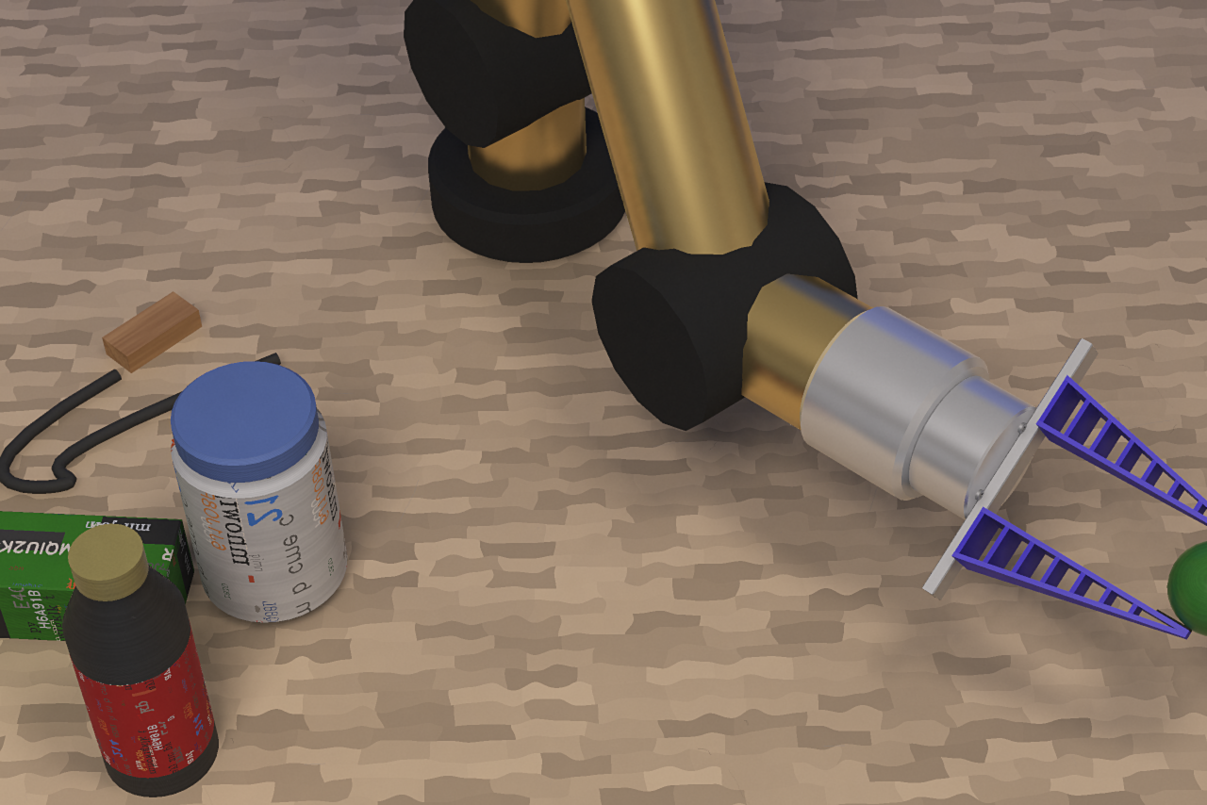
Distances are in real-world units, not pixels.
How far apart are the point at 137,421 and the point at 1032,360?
18.13 inches

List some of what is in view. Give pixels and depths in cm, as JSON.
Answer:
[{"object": "bottle", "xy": [137, 665], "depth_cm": 90.7}]

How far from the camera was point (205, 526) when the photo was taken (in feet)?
3.256

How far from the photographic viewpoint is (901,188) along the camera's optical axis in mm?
1246

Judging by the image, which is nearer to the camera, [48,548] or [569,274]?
[48,548]

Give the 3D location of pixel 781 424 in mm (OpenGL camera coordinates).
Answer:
(90, -11, -1121)

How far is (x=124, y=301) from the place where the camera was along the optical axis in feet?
3.925

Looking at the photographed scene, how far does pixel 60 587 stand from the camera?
1006 mm

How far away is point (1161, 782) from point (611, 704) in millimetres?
244

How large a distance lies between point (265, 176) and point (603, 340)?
0.311m

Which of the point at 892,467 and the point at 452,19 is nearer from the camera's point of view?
the point at 892,467

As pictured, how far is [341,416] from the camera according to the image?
3.714ft

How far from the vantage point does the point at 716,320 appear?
3.215 ft

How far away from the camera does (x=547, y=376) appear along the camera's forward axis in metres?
1.149

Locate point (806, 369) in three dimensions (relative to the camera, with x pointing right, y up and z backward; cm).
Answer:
(8.9, 1.5, -97.1)

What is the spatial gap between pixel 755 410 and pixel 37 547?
0.360 metres

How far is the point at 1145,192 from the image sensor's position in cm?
123.9

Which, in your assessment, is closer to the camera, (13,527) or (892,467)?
(892,467)
